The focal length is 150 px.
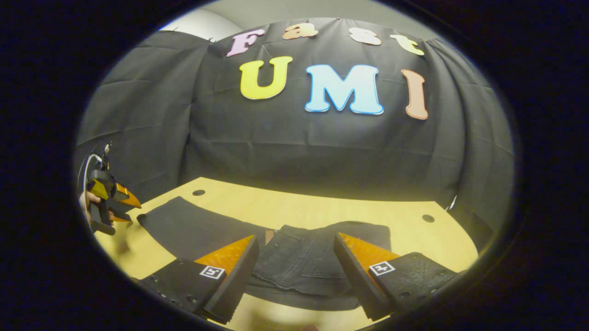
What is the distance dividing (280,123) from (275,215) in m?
0.50

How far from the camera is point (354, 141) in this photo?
1.982 feet

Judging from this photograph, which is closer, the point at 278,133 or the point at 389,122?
the point at 389,122

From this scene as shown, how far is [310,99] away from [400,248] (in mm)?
729

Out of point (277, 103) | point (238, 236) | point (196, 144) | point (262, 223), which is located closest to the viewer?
point (238, 236)

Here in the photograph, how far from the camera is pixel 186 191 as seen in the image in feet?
1.71

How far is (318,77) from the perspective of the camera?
23.15 inches

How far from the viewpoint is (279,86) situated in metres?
0.66

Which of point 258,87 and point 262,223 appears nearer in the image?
point 262,223

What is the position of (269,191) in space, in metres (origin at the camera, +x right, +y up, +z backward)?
(-0.104, -0.101, -0.590)

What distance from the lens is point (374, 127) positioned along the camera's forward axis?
0.56 metres

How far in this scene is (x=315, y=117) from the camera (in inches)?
25.04

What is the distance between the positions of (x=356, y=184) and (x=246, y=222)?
509 millimetres

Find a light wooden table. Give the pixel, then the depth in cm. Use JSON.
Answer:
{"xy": [322, 208], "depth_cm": 45.2}

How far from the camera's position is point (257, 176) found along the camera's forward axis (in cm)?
77.4

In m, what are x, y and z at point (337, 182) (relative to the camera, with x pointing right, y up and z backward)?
(0.199, -0.069, -0.664)

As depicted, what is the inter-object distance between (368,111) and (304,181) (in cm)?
48.4

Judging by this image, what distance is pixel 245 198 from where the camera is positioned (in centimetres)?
51.1
